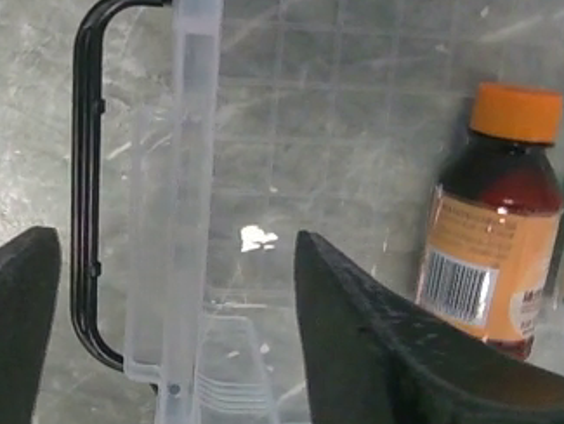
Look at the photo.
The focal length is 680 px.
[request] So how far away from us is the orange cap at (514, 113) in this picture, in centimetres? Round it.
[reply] I'd estimate 23 centimetres.
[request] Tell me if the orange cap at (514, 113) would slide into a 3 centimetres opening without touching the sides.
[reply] yep
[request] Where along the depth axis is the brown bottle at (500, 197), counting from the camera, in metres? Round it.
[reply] The camera is 0.23 metres from the brown bottle at (500, 197).
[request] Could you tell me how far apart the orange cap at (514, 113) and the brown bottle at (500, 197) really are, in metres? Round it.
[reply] I get 0.03 metres.
